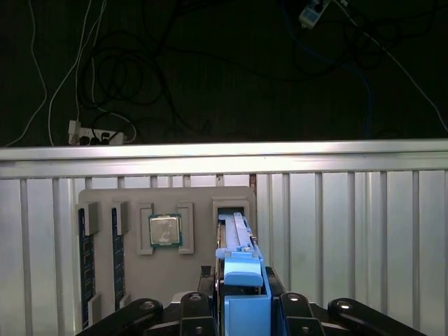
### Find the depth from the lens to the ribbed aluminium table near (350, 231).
33.4 cm

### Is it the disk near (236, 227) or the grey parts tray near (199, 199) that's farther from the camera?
the grey parts tray

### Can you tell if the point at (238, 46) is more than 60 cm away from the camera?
yep

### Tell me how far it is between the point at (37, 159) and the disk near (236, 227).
27.1 cm

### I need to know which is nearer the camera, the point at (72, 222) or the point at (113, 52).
the point at (72, 222)

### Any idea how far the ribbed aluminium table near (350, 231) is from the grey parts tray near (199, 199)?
18.6 cm

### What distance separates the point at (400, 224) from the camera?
33.4 cm

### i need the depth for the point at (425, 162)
33.2 cm

